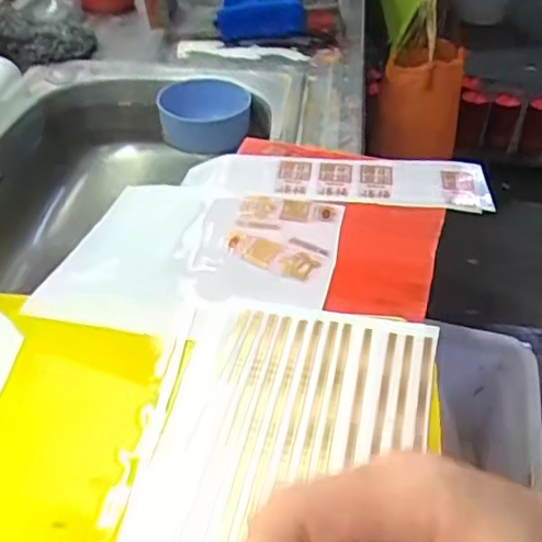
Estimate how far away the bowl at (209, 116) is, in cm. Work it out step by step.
Endpoints: (156, 104), (251, 104)
Actual span ≈ 12.0 cm
Apparent span = 251 - 156 = 95 px
Focal length ≈ 630 px
Distance = focal length * actual span / apparent span = 630 * 12.0 / 95 = 79.6 cm
